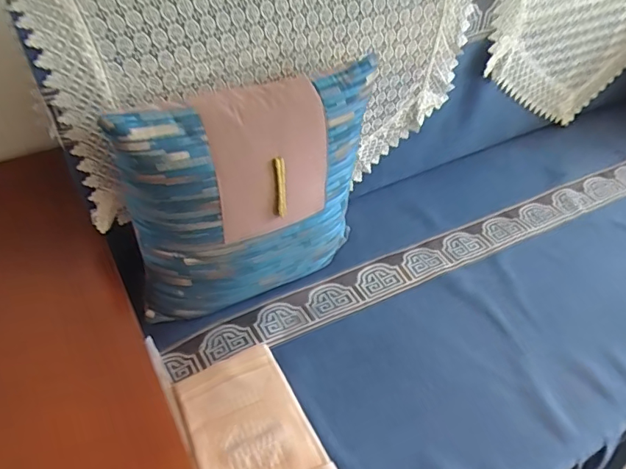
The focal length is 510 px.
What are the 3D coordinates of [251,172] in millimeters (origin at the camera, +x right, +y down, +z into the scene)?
(-89, -90, 725)

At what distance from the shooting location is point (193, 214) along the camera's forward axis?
27.76 inches

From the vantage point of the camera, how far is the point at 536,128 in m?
1.329

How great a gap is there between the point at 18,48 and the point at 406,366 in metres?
0.757

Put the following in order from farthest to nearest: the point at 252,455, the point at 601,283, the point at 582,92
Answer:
the point at 582,92 > the point at 601,283 > the point at 252,455

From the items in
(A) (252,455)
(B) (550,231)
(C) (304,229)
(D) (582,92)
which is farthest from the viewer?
(D) (582,92)

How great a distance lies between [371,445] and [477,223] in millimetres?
546

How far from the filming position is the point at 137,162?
2.098 feet

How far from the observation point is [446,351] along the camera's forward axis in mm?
852

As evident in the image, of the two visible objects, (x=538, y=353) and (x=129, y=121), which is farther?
(x=538, y=353)

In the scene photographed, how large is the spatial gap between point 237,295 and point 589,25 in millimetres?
993

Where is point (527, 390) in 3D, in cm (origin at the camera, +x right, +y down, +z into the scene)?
(34.8, 25.5, 85.4)

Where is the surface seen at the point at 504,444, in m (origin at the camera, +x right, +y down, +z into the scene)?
(0.287, 0.318, 0.791)

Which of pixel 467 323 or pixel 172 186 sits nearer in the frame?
pixel 172 186

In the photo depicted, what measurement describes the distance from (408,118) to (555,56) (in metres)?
0.419

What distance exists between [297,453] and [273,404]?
0.257ft

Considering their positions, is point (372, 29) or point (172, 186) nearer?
point (172, 186)

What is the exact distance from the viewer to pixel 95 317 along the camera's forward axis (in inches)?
27.05

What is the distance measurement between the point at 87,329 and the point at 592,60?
50.31 inches

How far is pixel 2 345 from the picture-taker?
26.54 inches

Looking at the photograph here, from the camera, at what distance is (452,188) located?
116.5 centimetres

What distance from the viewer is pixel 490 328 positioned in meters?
0.900

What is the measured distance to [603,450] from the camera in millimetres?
856
